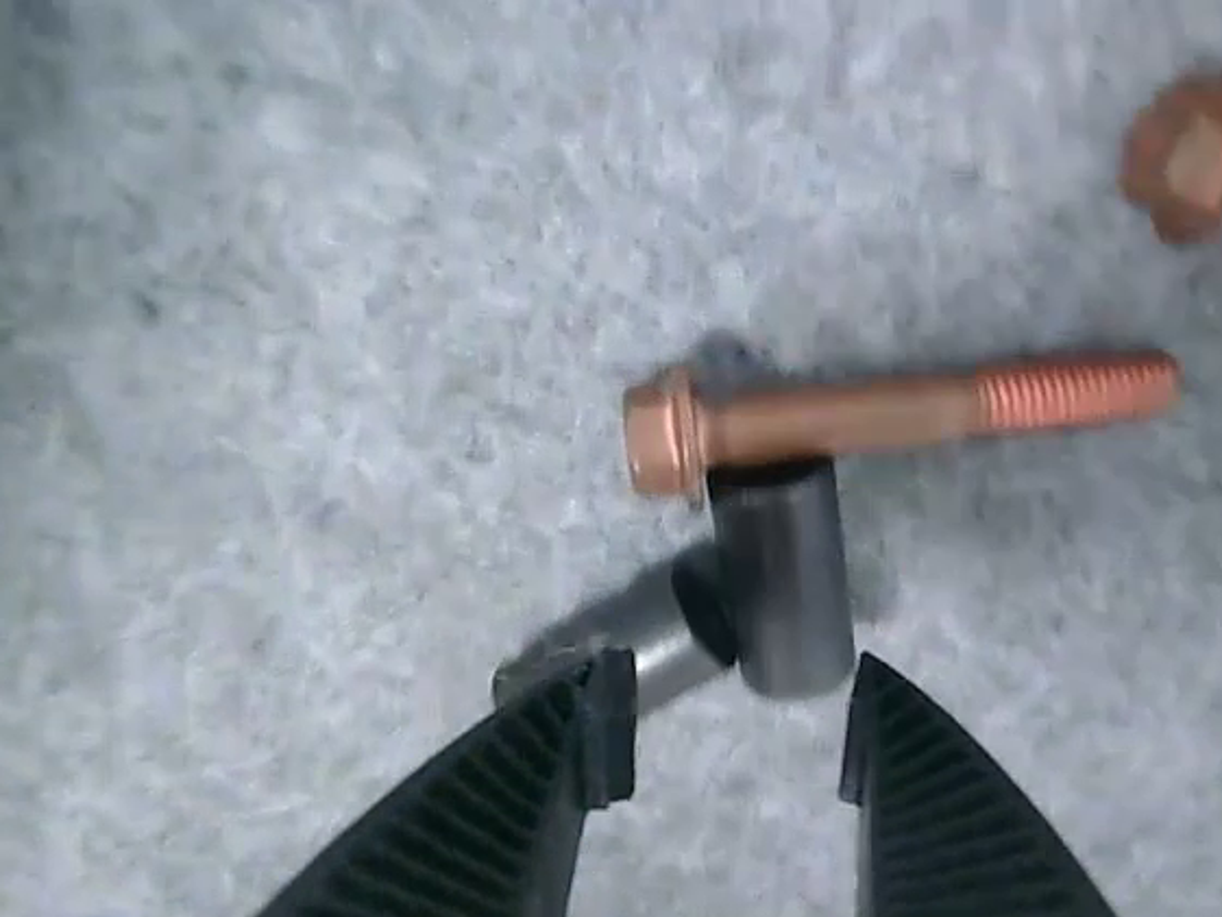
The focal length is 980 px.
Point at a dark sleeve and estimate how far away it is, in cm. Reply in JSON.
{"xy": [783, 578], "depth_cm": 13.6}
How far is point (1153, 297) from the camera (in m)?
0.135
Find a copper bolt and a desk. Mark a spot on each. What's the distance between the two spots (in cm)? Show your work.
Copper bolt: at (894, 417), depth ≈ 13.1 cm
Desk: at (262, 329), depth ≈ 13.7 cm
Offset across the image ≈ 8.8 cm
Depth offset = 13.7 − 13.1 = 0.6 cm
Total distance = √(offset across the image² + depth offset²) = √(8.8² + 0.6²) = 8.8 cm
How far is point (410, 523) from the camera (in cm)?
15.0
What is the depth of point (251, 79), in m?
0.124
